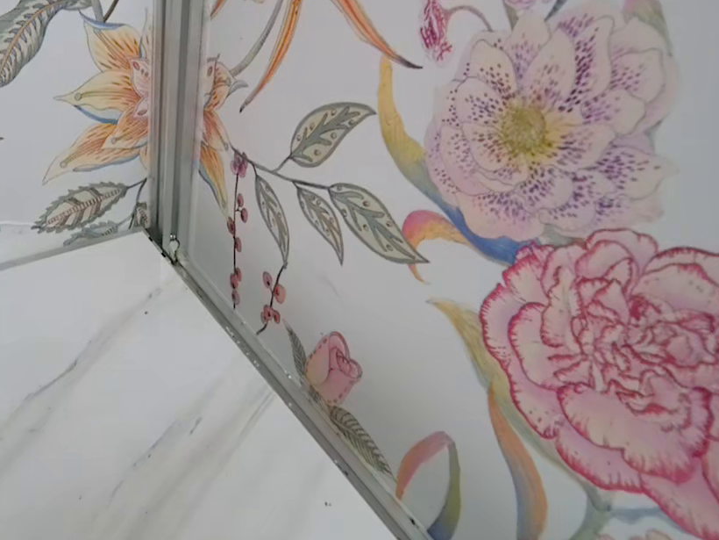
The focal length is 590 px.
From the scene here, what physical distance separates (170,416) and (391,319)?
171 millimetres

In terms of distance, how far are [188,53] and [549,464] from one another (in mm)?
409

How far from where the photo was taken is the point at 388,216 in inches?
16.38

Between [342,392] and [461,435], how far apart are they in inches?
4.31

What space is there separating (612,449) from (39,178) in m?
0.484

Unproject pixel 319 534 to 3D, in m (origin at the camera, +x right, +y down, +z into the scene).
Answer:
(-0.027, 0.154, 0.374)

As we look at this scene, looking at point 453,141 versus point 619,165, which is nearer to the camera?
point 619,165

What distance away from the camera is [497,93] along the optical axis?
0.346m

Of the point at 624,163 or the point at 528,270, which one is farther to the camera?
the point at 528,270

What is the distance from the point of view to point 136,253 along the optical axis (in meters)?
0.543

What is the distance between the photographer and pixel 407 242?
1.348ft

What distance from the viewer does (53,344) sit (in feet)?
1.393

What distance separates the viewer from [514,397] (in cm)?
38.2

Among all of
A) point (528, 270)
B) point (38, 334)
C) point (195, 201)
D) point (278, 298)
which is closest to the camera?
point (528, 270)

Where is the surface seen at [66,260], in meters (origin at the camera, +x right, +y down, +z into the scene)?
(-0.274, -0.010, 0.505)

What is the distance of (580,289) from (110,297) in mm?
352

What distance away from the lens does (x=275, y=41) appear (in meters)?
0.456

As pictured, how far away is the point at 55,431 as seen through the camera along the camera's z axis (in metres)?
0.366

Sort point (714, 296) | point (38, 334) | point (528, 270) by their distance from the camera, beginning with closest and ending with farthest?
point (714, 296)
point (528, 270)
point (38, 334)

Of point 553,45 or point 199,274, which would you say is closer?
point 553,45

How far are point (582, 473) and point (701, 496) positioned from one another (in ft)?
0.174

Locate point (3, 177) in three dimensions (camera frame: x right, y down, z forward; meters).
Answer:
(-0.327, -0.082, 0.480)

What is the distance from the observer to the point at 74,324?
44.7 centimetres
